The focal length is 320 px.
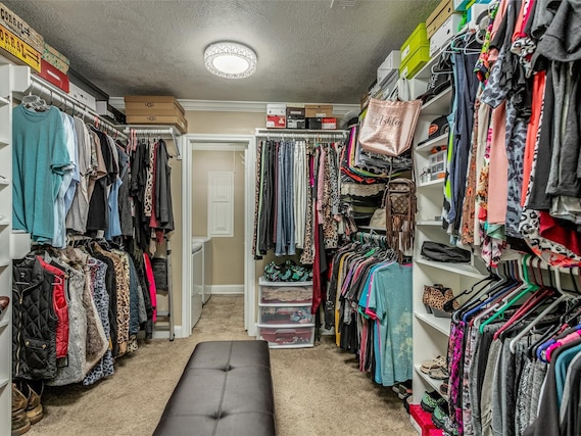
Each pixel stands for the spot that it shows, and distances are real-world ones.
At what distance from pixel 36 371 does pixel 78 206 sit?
0.95 meters

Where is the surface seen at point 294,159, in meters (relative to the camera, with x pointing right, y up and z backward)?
(0.03, 0.50, -2.75)

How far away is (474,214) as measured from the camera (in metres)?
1.11

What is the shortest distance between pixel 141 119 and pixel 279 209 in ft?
4.84

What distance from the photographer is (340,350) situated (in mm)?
2814

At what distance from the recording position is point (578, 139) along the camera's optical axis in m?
0.70

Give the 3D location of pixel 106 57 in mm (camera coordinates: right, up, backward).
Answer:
(-1369, 1193, -2350)

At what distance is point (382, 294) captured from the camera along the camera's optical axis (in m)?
1.92

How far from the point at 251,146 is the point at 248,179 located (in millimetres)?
325

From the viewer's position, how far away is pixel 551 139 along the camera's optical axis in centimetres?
76

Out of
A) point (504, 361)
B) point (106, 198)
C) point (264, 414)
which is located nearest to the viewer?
point (504, 361)

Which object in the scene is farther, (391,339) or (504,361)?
(391,339)

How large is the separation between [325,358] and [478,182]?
2.08 meters

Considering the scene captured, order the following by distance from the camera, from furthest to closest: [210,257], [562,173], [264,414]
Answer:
[210,257] > [264,414] > [562,173]

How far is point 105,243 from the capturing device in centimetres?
250

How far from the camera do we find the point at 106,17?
189 centimetres

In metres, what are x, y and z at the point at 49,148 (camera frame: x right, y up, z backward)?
(-1.37, 0.40, -1.79)

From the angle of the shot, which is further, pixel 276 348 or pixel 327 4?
pixel 276 348

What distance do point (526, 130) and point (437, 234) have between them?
1.06 metres

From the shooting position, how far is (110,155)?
2313 millimetres

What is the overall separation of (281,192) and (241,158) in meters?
2.57

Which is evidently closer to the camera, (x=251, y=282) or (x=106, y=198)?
(x=106, y=198)

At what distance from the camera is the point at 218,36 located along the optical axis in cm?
209
